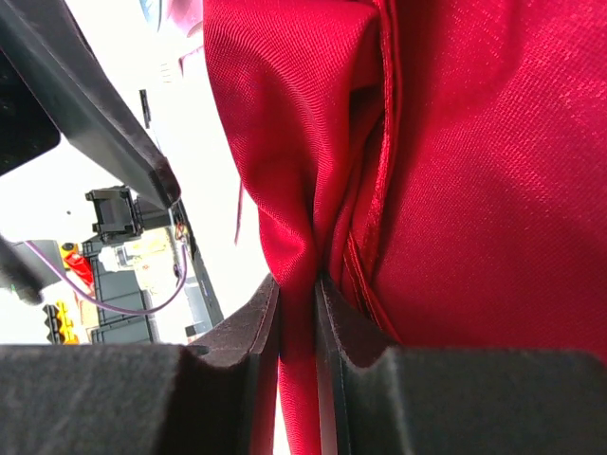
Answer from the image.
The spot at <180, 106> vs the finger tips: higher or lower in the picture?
Higher
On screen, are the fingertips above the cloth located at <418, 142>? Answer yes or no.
No
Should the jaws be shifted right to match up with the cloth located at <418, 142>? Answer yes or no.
Yes
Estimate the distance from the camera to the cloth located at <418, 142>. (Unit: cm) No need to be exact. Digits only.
9
